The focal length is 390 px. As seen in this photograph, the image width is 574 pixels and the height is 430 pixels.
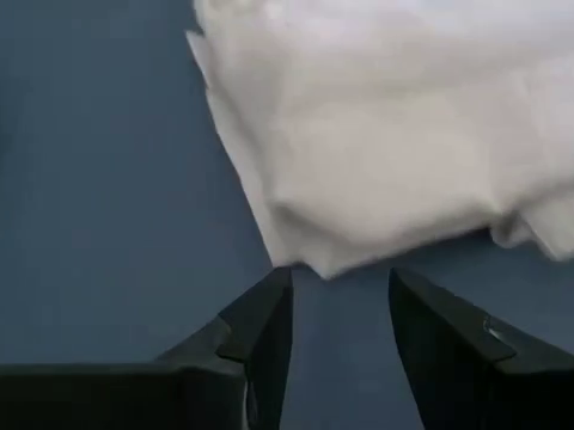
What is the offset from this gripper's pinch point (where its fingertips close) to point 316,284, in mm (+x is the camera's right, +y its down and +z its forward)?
(-4, 6, 36)

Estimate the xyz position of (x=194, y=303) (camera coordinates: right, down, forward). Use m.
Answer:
(-0.034, 0.032, 0.142)

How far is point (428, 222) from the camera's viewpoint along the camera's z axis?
0.122 meters

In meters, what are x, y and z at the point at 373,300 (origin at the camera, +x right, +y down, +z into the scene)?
(0.032, 0.032, 0.142)

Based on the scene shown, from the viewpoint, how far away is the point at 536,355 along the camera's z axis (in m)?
0.057

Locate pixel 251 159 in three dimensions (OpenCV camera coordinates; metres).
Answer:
(-0.013, -0.021, 0.145)

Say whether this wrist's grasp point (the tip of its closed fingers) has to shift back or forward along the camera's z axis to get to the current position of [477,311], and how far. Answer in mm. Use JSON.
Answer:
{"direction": "back", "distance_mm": 34}

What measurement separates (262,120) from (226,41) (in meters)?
0.036

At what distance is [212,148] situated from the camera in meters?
0.168

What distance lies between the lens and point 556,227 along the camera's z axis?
0.129 metres

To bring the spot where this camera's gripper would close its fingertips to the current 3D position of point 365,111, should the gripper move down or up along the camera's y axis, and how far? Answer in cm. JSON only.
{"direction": "up", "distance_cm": 5.6}

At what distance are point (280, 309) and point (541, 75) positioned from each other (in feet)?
0.420

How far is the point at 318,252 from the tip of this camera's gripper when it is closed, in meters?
0.027

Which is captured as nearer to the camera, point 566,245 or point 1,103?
point 566,245

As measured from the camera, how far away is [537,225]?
5.08 inches

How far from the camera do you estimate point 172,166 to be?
0.165 m

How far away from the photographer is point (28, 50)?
0.192m

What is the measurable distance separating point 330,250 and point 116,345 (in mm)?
82

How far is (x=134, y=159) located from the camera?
6.55 inches

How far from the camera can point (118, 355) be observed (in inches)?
5.32

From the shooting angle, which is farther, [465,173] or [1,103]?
[1,103]

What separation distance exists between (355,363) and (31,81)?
7.46 inches

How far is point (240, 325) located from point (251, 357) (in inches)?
0.44
